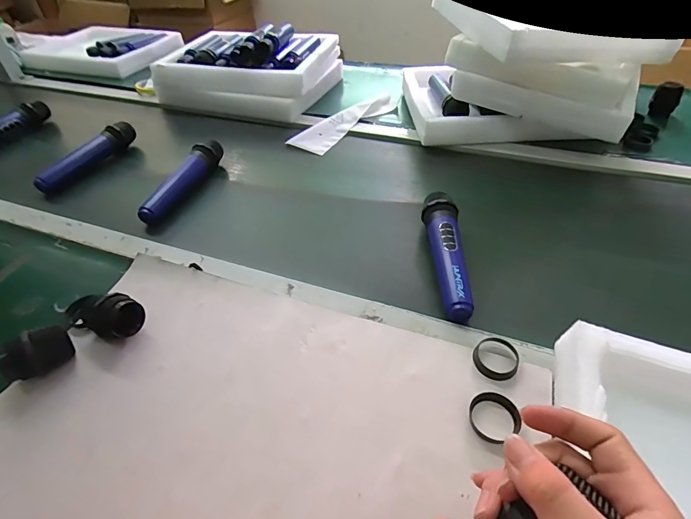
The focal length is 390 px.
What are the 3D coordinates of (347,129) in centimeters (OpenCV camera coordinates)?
(0.4, -26.5, 79.9)

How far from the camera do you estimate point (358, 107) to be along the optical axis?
0.837 metres

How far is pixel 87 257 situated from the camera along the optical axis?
554 mm

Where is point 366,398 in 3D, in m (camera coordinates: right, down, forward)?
(0.020, 0.135, 0.381)

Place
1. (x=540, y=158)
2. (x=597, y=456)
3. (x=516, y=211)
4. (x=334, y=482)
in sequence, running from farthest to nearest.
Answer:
(x=540, y=158)
(x=516, y=211)
(x=334, y=482)
(x=597, y=456)

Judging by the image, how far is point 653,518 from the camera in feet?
0.578

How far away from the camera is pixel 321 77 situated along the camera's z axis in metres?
0.895

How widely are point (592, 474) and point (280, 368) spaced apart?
0.278 metres

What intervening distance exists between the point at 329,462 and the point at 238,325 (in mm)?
176

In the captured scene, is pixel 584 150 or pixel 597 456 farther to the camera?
pixel 584 150

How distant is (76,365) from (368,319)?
0.319 metres

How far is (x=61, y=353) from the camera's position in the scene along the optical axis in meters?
0.414

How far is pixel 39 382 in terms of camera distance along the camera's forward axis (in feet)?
1.344

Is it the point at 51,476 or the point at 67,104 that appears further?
the point at 67,104

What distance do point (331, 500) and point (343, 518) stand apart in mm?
16

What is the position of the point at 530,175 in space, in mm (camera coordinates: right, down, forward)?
(319, -145, 681)

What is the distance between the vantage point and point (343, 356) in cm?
41.5

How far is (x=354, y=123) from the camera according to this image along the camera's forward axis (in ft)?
2.643

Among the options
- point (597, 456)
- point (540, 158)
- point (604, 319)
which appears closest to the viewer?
point (597, 456)

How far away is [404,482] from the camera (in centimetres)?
32.4

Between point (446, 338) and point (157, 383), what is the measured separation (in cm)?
30.5

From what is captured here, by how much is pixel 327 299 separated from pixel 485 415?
0.208m
